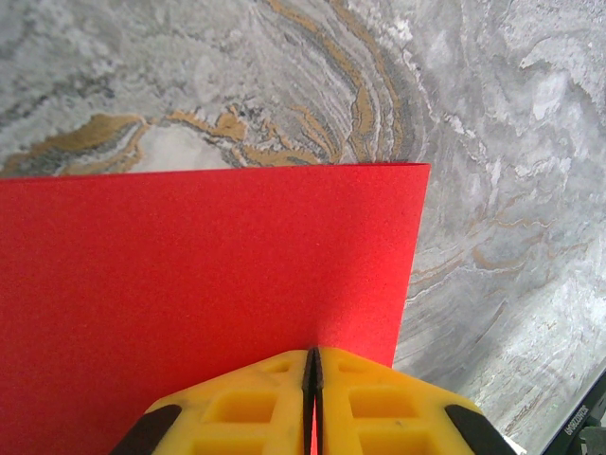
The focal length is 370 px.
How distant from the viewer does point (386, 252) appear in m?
0.097

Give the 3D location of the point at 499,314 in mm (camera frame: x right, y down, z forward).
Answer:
(85, 38, 164)

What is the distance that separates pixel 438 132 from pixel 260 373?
7.4 centimetres

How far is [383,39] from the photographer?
78mm

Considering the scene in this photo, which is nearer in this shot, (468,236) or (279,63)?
(279,63)

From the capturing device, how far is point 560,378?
0.279 m

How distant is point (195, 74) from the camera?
5.7 cm

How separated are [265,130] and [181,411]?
0.050m

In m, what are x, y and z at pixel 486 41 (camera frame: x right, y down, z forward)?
(0.048, -0.050, 0.099)

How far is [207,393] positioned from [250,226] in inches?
1.22

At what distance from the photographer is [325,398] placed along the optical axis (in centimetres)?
6.5

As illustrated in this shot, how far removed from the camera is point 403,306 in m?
0.110

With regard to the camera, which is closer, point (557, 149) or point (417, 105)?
point (417, 105)

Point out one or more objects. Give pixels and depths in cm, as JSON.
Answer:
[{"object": "open marbled worktop", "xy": [502, 124], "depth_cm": 11.7}]

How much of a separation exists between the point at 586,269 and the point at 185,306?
0.257m

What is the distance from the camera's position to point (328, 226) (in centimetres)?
8.2

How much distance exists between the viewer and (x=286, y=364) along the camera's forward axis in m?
0.079

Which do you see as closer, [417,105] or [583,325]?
[417,105]
